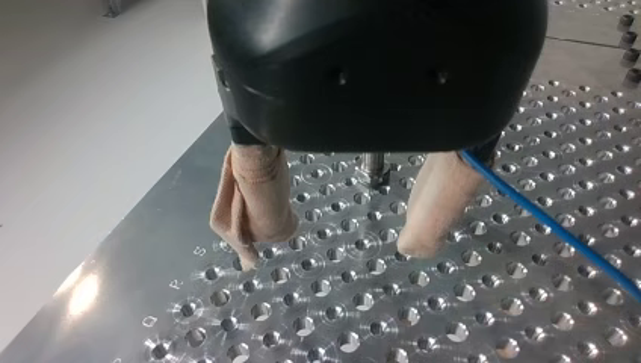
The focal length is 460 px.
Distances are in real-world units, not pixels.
Query: How far is the spot at pixel 313,200 located from the spot at pixel 47,200? Tell me briefly.
Result: Looks like 1197 millimeters.
Query: The spot at pixel 133,117 and the spot at pixel 337,229: which one is nearer to the camera? Tell me briefly.
Result: The spot at pixel 337,229 sits closer.
Query: Is the spot at pixel 463,254 nearer than 500 millimeters to the camera or not? Reply YES or NO.
Result: YES
Query: How distant is the spot at pixel 133,117 from the spot at pixel 337,229? Tell me briefly.
Result: 1396 millimeters or so.
Query: I'm trying to tell which is farther from the camera, the spot at pixel 47,200 or the spot at pixel 313,200. Tell me briefly.
Result: I think the spot at pixel 47,200.
Query: Need depth of the spot at pixel 331,247 from the camera. Tell me briefly.
Result: Roughly 224 millimeters.
Query: What distance separates the spot at pixel 194,148 from the camera? Tell me briefly.
Result: Estimated at 279 millimeters.
Query: How long would a straight line from the spot at pixel 331,247 to the spot at pixel 194,148 be? Tell me briefly.
Result: Around 113 millimeters, point to point.
